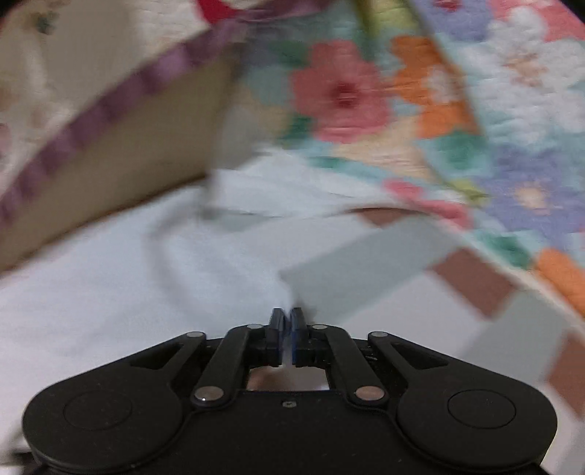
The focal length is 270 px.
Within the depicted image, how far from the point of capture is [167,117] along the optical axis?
0.308 meters

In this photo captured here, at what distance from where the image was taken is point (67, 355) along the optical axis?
0.500 feet

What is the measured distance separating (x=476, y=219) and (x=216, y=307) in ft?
0.765

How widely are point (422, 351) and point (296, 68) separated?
363mm

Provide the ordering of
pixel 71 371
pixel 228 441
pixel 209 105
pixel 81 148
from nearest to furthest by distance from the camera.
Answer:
pixel 228 441, pixel 71 371, pixel 81 148, pixel 209 105

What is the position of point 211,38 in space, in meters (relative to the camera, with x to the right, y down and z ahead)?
(-0.089, -0.250, 0.236)

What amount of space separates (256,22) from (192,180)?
0.783 feet

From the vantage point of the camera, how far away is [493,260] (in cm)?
18.3

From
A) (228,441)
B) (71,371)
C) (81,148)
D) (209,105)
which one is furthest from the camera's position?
(209,105)

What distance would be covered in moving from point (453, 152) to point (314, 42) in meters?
0.231

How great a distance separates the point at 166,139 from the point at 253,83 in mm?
142

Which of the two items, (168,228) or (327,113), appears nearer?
(168,228)

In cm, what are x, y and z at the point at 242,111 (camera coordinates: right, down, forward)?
(-6.2, -19.4, 33.5)

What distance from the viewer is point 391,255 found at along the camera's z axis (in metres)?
0.211

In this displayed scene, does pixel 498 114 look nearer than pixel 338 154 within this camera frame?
Yes

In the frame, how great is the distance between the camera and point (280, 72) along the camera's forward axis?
1.001ft

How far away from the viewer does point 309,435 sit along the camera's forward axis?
1.75 inches

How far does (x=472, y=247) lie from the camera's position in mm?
199

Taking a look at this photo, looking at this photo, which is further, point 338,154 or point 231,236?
point 338,154

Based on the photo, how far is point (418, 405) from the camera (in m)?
0.049

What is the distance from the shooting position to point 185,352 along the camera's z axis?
0.076m

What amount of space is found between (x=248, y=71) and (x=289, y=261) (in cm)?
26.3

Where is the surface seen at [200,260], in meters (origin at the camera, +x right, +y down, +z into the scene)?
(-0.075, 0.007, 0.226)
